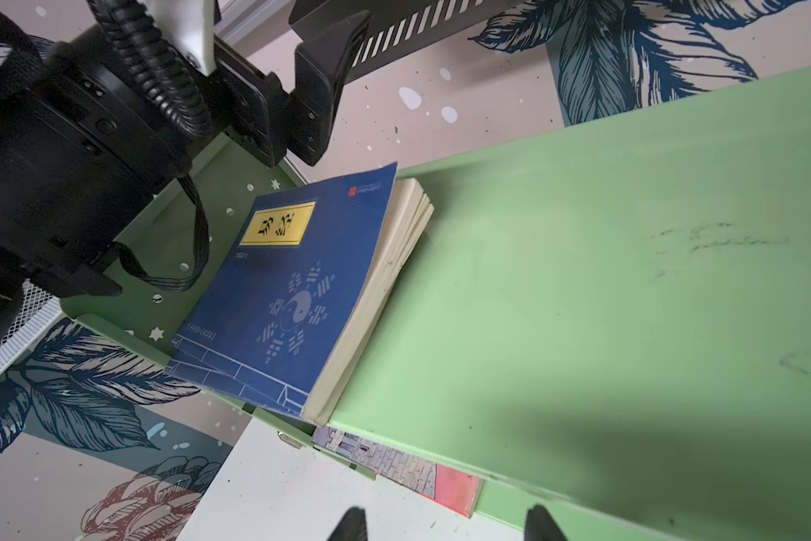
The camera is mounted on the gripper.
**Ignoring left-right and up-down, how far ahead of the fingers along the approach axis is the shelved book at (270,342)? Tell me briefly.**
Around 11.6 cm to go.

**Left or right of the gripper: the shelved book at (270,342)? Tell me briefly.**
Hmm, left.

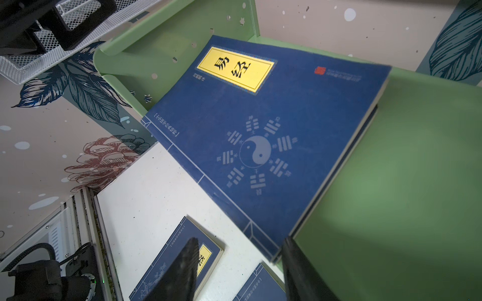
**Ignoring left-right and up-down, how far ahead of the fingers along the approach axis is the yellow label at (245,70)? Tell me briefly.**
Around 11.4 cm to go.

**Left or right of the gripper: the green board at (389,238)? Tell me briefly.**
Hmm, right.

